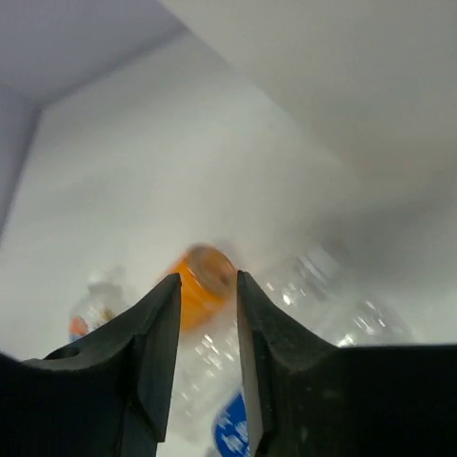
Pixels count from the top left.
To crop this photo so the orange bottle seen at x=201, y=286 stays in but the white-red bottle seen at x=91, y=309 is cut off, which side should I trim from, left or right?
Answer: Left
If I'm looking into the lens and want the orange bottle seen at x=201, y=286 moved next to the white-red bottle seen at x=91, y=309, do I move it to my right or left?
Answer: Right
